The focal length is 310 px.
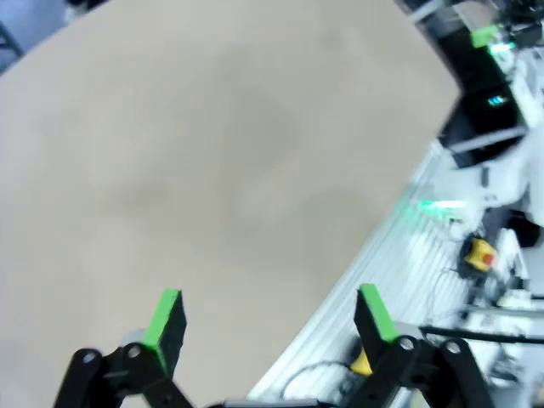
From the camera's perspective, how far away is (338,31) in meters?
0.54

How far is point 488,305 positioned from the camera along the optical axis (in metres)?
0.78

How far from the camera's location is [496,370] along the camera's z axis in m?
0.79

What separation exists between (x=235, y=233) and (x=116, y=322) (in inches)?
7.81

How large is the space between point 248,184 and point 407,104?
408 millimetres

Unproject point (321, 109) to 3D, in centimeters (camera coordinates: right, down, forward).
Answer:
(8.4, -16.7, 49.5)

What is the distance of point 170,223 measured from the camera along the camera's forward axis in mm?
379

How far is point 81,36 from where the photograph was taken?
347mm

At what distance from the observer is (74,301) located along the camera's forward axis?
0.32 meters

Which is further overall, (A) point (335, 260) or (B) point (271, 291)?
(A) point (335, 260)

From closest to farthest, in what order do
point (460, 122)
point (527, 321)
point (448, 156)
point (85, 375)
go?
point (85, 375) < point (448, 156) < point (527, 321) < point (460, 122)

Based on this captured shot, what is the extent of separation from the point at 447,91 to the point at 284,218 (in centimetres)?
59.4

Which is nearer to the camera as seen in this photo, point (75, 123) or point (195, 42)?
point (75, 123)

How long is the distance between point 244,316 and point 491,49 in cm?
173.9

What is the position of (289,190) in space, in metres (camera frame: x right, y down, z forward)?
(0.027, -0.027, 0.453)

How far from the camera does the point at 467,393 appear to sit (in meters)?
0.07

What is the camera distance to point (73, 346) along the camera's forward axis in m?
0.30

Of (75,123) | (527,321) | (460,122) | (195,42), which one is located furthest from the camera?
(460,122)

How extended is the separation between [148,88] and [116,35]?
11.1 cm

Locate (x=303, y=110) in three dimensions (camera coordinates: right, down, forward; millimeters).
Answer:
(52, -160, 479)

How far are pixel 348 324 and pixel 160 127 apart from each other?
21.25 inches

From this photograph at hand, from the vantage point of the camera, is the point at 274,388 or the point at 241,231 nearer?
the point at 241,231

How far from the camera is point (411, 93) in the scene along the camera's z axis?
0.60 metres
